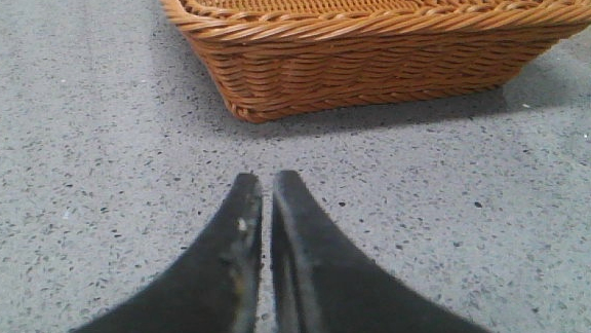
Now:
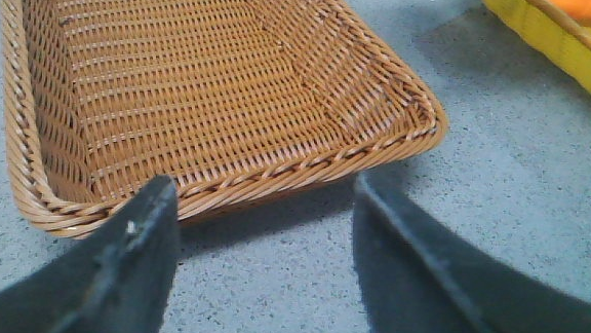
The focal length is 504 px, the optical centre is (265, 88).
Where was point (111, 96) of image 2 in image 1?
hidden
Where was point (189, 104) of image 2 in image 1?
hidden
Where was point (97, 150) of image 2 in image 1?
hidden
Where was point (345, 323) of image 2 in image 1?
[517, 196]
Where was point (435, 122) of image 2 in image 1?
out of view
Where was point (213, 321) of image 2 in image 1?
[358, 180]
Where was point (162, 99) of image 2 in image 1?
hidden
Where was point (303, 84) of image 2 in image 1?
hidden
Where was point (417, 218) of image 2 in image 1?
on the gripper
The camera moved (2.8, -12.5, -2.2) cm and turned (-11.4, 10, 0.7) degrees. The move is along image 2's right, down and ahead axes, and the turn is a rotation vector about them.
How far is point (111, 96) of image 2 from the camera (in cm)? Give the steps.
Match in image 1: hidden, so can't triangulate
Estimated depth ≈ 36.3 cm
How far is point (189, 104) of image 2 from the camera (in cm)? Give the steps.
Match in image 1: hidden, so can't triangulate
Estimated depth ≈ 36.5 cm
